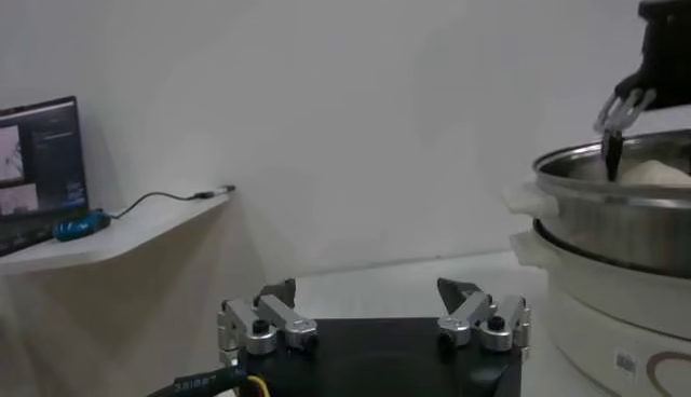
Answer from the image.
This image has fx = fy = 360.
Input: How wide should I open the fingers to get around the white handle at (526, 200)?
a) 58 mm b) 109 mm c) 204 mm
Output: a
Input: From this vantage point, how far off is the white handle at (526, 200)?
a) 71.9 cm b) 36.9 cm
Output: b
